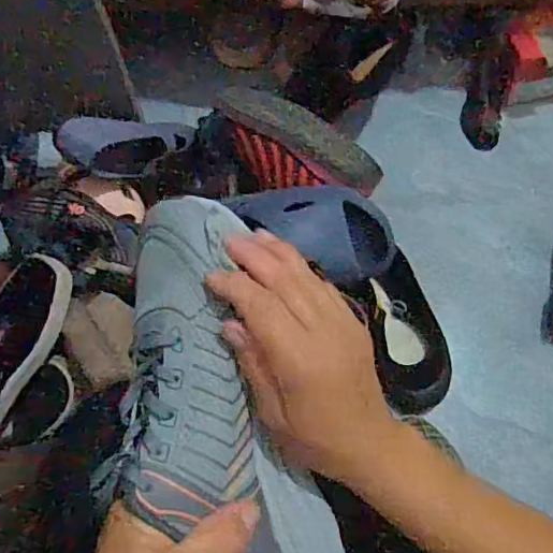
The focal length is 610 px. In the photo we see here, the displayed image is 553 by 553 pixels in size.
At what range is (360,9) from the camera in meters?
0.771

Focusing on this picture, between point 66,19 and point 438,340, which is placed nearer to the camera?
point 66,19

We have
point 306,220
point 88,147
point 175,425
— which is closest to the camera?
point 175,425

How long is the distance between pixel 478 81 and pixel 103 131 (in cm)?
52.7

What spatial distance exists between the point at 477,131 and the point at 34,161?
2.030 feet

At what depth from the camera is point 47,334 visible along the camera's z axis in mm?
639

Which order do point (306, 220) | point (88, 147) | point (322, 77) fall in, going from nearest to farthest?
1. point (306, 220)
2. point (88, 147)
3. point (322, 77)

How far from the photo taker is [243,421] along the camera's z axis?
0.335 metres

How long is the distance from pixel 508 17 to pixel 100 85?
1.779ft

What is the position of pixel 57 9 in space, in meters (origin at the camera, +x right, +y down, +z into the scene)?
(-0.231, -0.282, 0.656)

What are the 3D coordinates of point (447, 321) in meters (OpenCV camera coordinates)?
(0.236, 0.063, 0.827)

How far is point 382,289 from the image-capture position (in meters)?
0.785

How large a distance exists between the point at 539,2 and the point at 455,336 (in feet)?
1.506

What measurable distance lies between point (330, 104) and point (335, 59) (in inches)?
2.45

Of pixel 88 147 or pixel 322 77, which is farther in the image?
pixel 322 77

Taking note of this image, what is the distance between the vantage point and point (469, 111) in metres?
0.894

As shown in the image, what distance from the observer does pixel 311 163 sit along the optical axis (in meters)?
0.705

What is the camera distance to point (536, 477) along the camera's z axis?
75.2cm

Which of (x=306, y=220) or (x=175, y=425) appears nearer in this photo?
(x=175, y=425)

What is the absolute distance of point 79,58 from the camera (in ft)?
2.260

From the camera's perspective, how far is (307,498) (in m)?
0.346

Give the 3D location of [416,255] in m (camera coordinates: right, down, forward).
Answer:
(0.201, -0.030, 0.864)

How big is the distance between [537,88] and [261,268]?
0.726 metres
